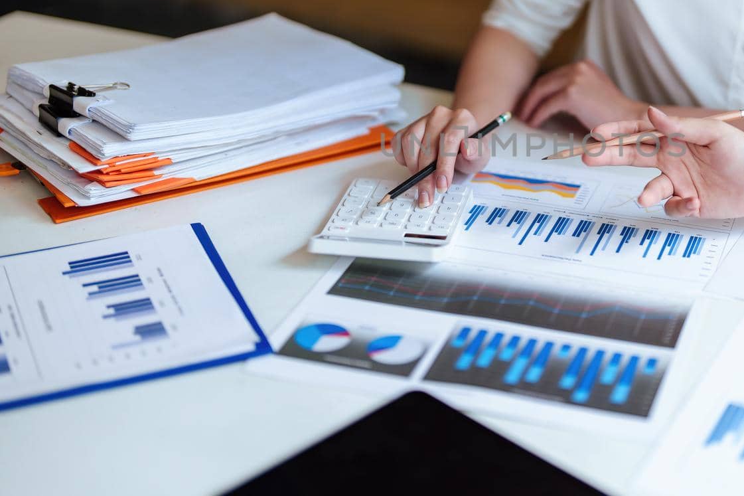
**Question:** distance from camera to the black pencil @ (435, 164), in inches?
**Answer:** 42.9 in.

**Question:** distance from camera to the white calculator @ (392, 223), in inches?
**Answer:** 40.5 in.

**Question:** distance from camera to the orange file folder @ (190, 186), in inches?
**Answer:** 43.4 in.

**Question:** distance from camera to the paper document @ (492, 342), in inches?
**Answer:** 36.4 in.

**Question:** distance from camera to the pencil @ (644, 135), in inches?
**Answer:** 40.8 in.

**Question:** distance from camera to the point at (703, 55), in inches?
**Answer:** 52.1 in.

